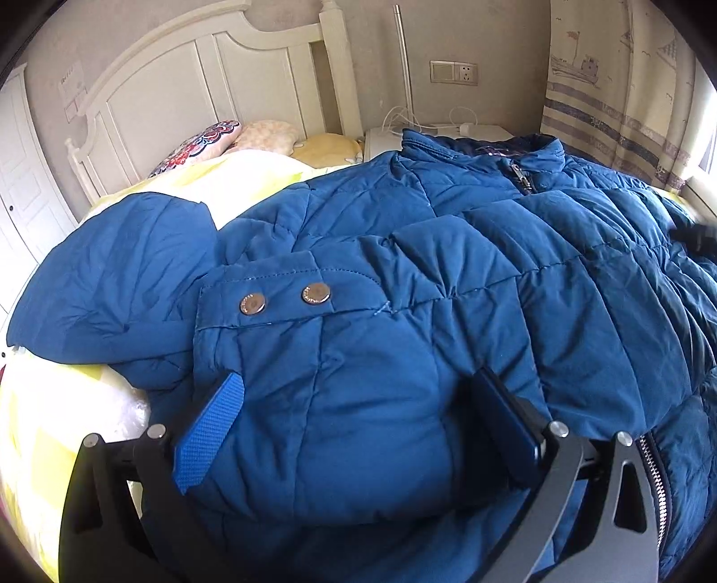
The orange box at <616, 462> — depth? I can't answer that: there isn't an orange box in the photo.
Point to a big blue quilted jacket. <448, 251>
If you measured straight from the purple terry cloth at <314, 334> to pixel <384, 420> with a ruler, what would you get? I'd need a view that shows the purple terry cloth, and this one doesn't.
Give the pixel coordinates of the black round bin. I can't see the black round bin here.
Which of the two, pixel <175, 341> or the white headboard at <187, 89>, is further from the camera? The farther one is the white headboard at <187, 89>.
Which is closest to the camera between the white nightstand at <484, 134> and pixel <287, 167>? It looks like pixel <287, 167> is nearer.
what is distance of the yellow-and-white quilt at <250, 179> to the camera I'd say 10.7 in.
